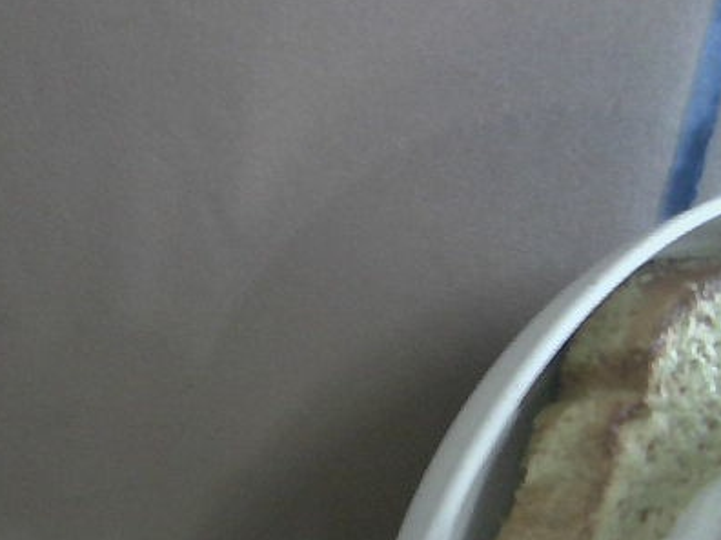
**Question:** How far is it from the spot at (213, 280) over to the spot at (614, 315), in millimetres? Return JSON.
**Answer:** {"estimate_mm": 78}

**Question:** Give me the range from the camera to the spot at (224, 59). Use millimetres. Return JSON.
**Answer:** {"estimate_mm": 165}

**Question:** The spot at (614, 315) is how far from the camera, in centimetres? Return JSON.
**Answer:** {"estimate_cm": 16.4}

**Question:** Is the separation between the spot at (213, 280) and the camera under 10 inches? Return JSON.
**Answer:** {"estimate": true}

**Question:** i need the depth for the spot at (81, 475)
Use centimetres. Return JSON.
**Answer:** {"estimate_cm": 15.9}

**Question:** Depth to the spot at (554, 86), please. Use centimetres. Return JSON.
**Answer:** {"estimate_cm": 19.8}

